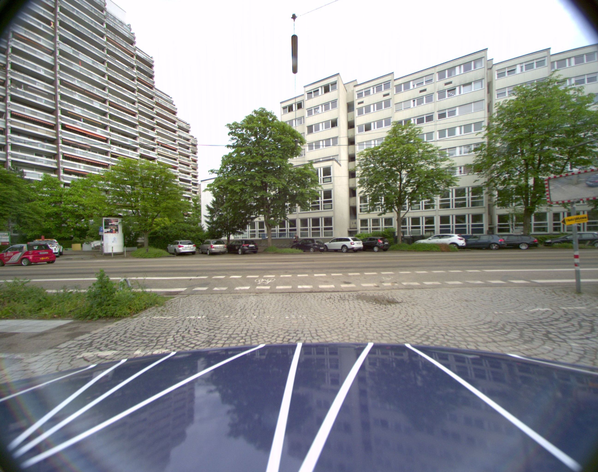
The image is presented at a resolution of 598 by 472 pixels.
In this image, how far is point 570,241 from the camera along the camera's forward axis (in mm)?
20552

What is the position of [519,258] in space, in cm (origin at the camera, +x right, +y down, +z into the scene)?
(1404, 128, 1346)

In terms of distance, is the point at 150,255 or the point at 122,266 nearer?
the point at 122,266

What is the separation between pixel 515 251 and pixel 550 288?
1704 centimetres

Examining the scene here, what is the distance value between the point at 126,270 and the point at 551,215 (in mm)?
46176

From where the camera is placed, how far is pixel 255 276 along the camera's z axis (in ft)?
31.2

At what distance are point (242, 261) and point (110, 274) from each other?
6.86 meters

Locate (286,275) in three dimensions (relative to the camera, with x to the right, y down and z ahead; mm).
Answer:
(-613, 1692, 9473)

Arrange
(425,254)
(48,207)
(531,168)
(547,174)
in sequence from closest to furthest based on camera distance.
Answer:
1. (425,254)
2. (531,168)
3. (547,174)
4. (48,207)

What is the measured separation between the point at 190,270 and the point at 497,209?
3953cm

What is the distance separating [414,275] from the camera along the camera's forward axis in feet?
28.8

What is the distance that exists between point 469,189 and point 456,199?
284cm

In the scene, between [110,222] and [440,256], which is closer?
[440,256]

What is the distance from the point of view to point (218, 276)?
31.6ft

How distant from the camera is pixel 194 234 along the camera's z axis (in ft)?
93.3

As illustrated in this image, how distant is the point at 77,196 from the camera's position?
106 ft

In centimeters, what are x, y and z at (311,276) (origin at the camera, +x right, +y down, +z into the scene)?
(47, 166, 910)

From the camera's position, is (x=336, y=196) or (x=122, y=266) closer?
(x=122, y=266)

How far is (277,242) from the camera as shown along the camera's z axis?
30525mm

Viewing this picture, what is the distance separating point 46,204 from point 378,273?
52.5 meters

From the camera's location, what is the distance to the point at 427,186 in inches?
853

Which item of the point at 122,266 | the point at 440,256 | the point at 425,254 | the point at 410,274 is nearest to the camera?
the point at 410,274

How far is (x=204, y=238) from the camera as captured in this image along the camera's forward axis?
2652cm
